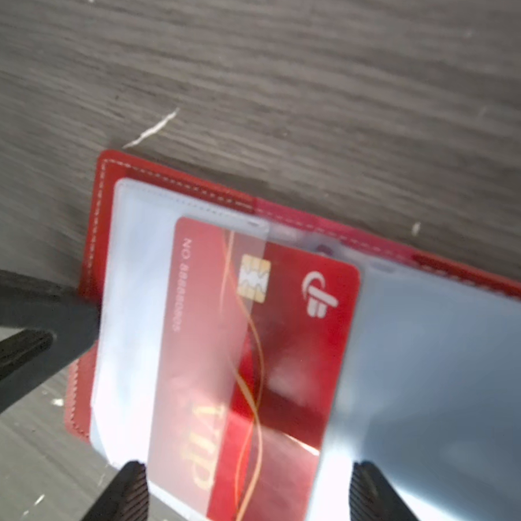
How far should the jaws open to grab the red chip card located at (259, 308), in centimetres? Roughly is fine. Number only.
5

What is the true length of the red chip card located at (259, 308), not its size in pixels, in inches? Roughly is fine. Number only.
3

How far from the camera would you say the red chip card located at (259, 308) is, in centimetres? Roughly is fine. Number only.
11

